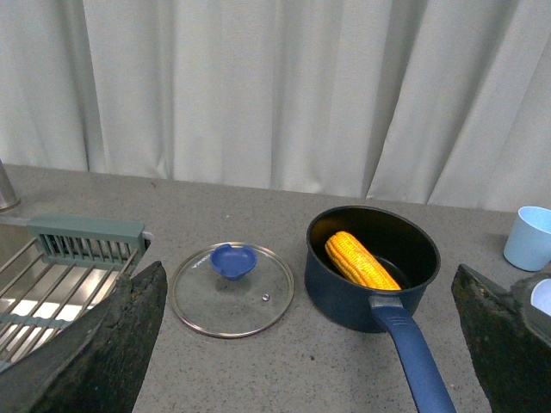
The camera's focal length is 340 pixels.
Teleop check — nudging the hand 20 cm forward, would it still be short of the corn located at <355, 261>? Yes.
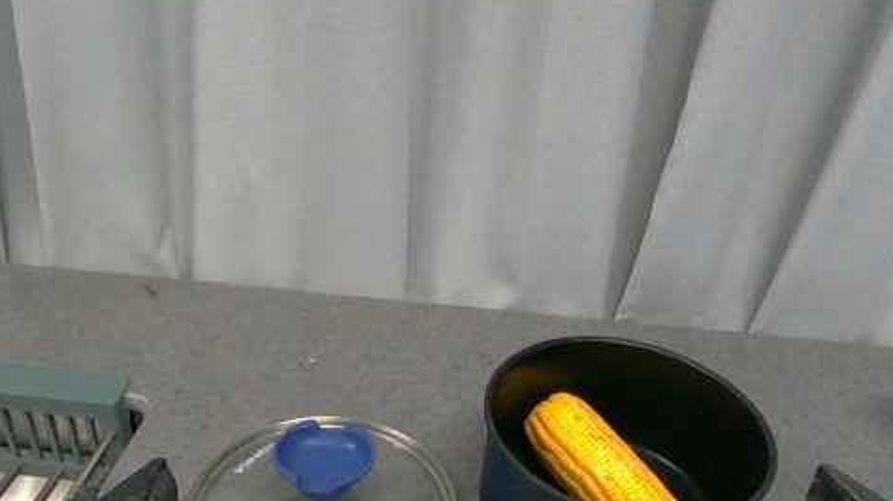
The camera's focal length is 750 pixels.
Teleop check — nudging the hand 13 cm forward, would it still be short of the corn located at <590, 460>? Yes.
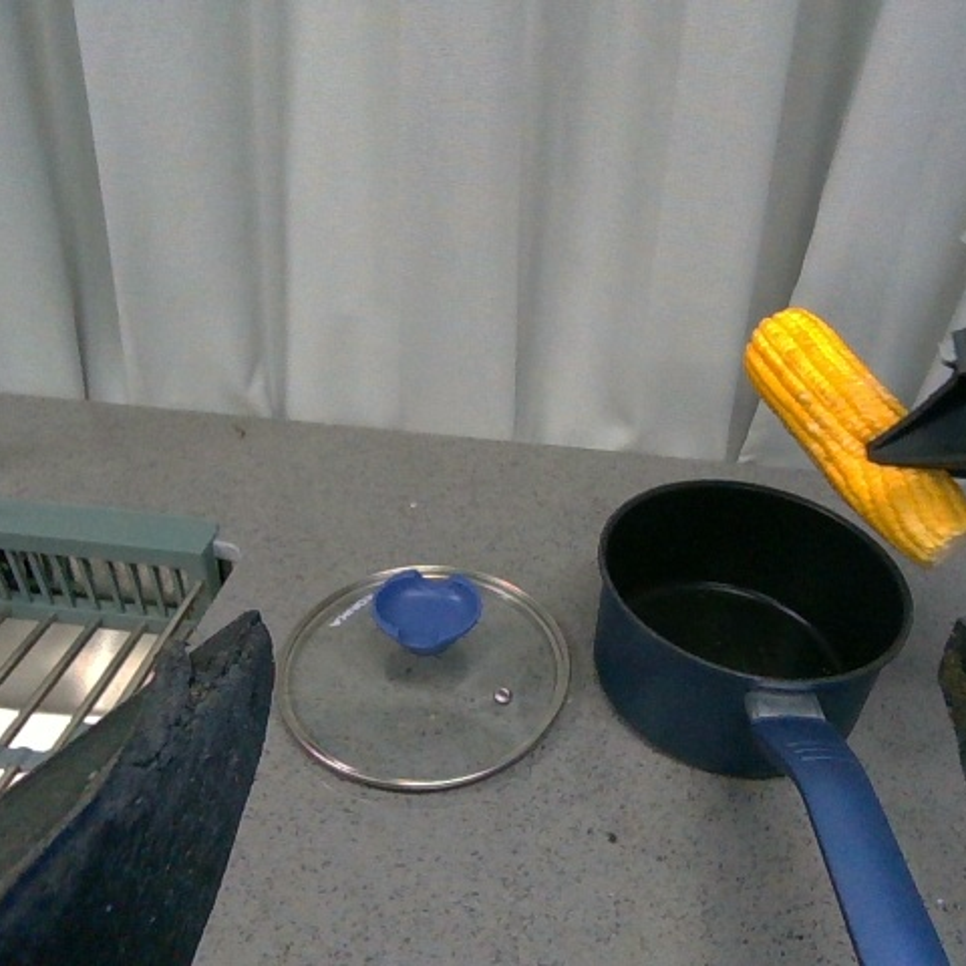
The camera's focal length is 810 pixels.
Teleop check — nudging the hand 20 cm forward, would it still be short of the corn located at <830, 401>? Yes.
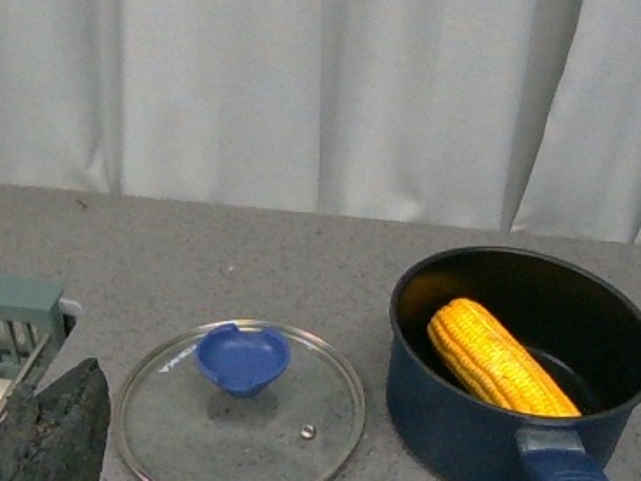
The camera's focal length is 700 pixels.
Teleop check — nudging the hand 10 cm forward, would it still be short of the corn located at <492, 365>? Yes.
